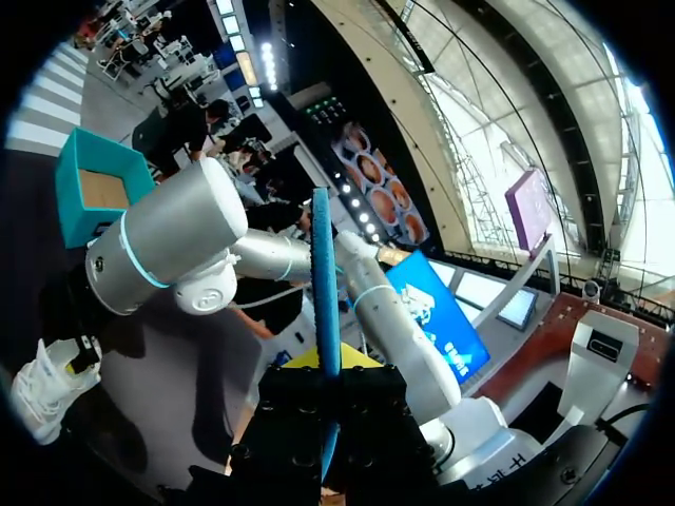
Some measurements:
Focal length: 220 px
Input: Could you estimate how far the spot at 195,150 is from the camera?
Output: The spot at 195,150 sits about 1.53 meters away.
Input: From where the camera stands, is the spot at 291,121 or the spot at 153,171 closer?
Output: the spot at 153,171
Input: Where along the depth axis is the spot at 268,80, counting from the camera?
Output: Estimated at 4.56 meters.
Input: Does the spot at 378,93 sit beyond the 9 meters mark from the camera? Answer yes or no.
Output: no
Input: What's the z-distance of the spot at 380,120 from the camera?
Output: Estimated at 4.91 meters.
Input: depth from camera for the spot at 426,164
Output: Roughly 5.05 meters.
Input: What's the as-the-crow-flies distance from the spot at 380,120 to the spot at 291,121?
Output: 2.37 meters or so.
